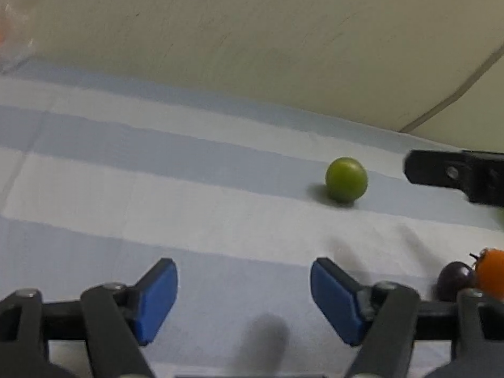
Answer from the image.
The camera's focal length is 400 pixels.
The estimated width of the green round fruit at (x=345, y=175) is 2.8 cm.
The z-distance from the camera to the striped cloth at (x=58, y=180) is 20.2 cm.
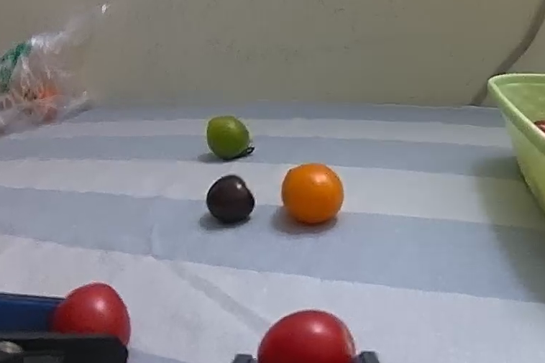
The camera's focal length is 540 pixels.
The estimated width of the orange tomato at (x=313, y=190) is 3.0 cm.
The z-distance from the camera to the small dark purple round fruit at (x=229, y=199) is 27.0 cm.
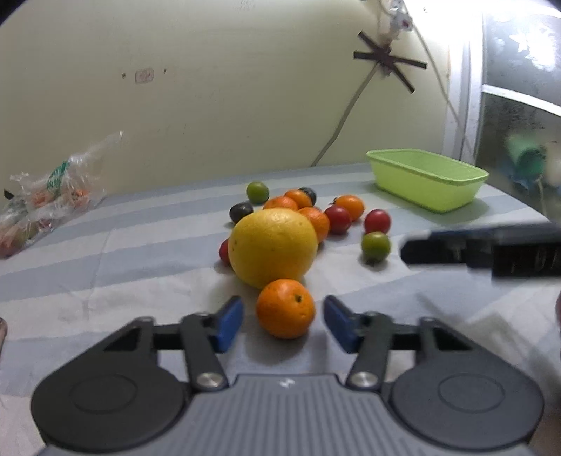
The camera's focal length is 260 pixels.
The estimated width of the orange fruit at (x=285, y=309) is 3.6 cm.
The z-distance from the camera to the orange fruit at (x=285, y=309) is 15.0 cm.
